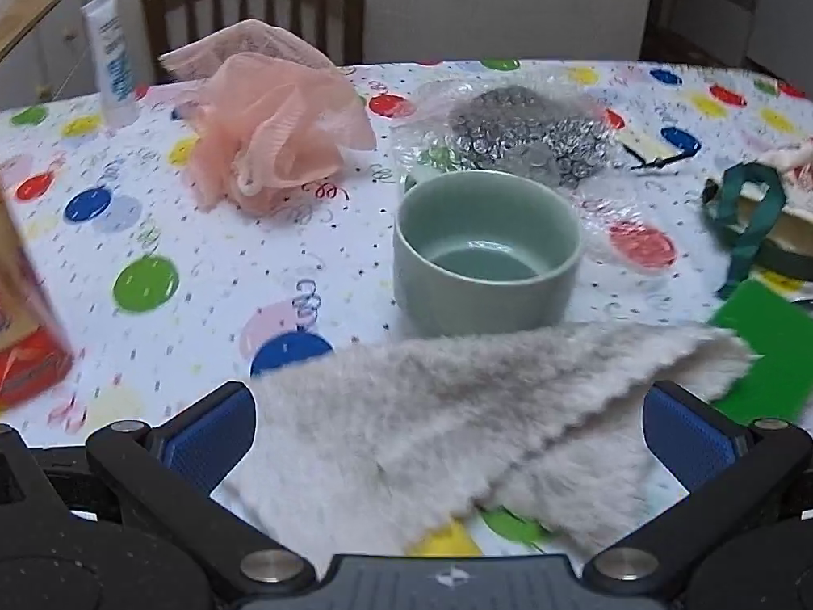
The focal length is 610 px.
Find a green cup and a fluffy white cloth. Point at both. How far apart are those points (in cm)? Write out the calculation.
Green cup: pixel (485, 246), depth ≈ 31.7 cm
Fluffy white cloth: pixel (377, 446), depth ≈ 22.4 cm
Gap across the image ≈ 9.0 cm
Depth gap = 31.7 - 22.4 = 9.3 cm
Distance = √(gap across the image² + depth gap²) = √(9.0² + 9.3²) = 12.9 cm
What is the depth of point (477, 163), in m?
0.418
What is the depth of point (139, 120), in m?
0.478
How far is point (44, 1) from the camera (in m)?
0.759
